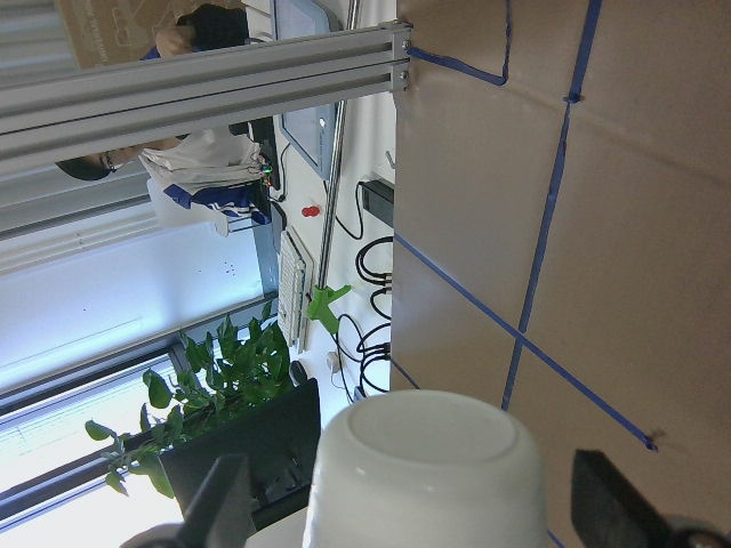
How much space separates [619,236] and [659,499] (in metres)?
0.244

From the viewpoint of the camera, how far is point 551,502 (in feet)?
2.017

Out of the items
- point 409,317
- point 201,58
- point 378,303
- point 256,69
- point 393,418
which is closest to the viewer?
point 393,418

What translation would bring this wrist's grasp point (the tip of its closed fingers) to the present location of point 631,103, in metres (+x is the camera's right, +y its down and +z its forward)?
(0.173, -0.178, 0.212)

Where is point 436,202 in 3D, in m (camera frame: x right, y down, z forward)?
(0.079, -0.082, 0.611)

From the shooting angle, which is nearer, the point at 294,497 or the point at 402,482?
the point at 402,482

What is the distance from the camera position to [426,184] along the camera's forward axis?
2.021ft

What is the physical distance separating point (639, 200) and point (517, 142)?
124 mm

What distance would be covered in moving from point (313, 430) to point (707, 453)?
83.7 cm

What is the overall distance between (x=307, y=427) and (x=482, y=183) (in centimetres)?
75.0

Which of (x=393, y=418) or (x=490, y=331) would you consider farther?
(x=490, y=331)

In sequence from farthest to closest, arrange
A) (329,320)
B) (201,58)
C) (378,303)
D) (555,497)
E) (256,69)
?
(329,320), (378,303), (555,497), (256,69), (201,58)

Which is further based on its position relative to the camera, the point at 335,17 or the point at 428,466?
the point at 335,17

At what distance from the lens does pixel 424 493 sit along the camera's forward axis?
116 millimetres

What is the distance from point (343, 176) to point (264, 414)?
47.1 centimetres

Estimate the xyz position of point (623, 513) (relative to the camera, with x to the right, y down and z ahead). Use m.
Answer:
(0.055, 0.052, 0.115)

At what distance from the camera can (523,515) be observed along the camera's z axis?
11.8cm

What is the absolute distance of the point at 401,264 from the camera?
28.80 inches

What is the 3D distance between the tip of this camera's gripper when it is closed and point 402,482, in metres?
0.043

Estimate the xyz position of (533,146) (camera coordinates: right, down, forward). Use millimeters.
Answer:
(144, -111, 462)

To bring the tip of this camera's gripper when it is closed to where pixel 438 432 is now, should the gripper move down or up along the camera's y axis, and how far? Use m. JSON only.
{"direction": "up", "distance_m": 0.018}

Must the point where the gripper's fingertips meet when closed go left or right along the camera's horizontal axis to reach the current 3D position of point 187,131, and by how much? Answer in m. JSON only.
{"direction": "left", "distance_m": 0.171}

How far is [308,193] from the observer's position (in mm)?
1125

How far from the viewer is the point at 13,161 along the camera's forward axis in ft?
1.344

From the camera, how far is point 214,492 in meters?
0.123

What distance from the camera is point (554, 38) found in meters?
0.408

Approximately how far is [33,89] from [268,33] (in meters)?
0.735
